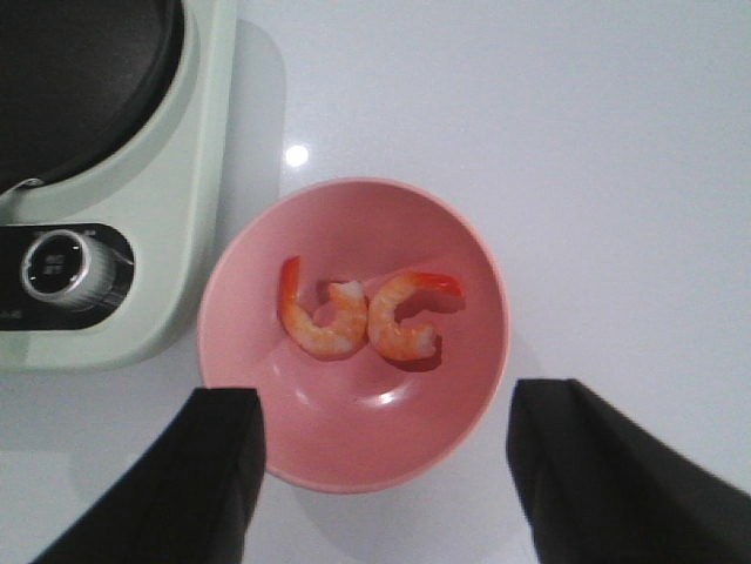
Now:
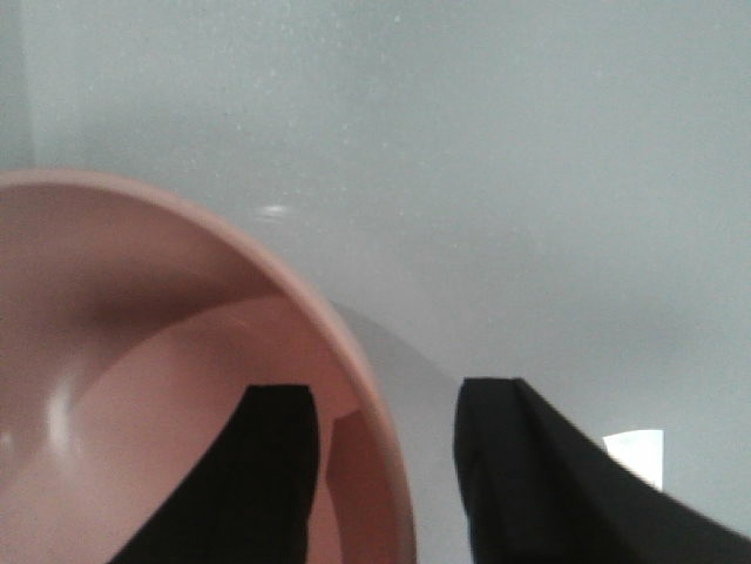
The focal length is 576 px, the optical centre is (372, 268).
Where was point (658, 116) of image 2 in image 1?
[591, 157]
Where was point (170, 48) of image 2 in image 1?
[364, 117]
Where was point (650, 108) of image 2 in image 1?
[588, 153]
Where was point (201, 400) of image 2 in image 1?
[365, 271]
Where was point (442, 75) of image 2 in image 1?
[494, 135]
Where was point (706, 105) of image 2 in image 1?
[612, 153]
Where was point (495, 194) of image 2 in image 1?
[517, 186]
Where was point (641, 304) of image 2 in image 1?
[586, 237]
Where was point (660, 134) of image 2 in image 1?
[592, 164]
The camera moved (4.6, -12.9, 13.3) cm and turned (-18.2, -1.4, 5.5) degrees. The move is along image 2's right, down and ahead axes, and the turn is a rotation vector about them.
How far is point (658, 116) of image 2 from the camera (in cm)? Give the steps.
In image 1: (591, 157)
Lens distortion: small
With the camera's turn undone = (591, 157) rotated by (18.2, 1.4, -5.5) degrees = (614, -81)
Disparity in y = -81 − 116 = -197 px
Pixels from centre = -81 − 268 = -349 px
Depth = (focal length × move down − pixels from centre × move ahead) / disparity = (576 × (-12.9) − (-349) × 13.3) / (-197) = (-7430.4 − (-4641.7)) / (-197) = -2788.7 / (-197) = 14.2 cm
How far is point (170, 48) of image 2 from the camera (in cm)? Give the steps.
In image 1: (364, 117)
Lens distortion: small
With the camera's turn undone = (364, 117) rotated by (18.2, 1.4, -5.5) degrees = (352, -103)
Disparity in x = 352 − 170 = 182 px
Pixels from centre = 352 − 372 = -20 px
Depth = (focal length × move right − pixels from centre × move ahead) / disparity = (576 × 4.6 − (-20) × 13.3) / 182 = (2649.6 − (-266)) / 182 = 2915.6 / 182 = 16.0 cm
